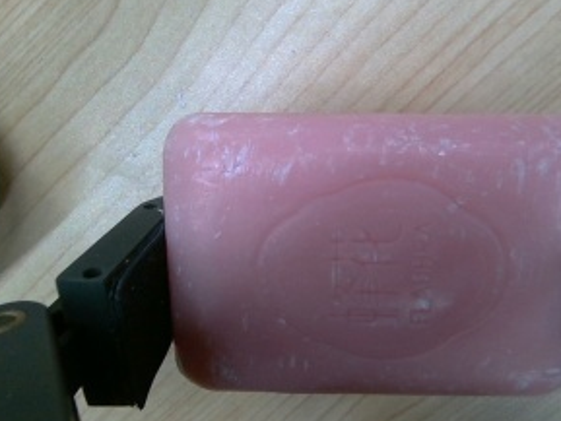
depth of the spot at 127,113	11.7 cm
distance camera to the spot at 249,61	11.0 cm
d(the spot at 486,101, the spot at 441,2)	2.7 cm
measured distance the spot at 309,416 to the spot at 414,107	9.4 cm
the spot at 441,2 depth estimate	10.1 cm
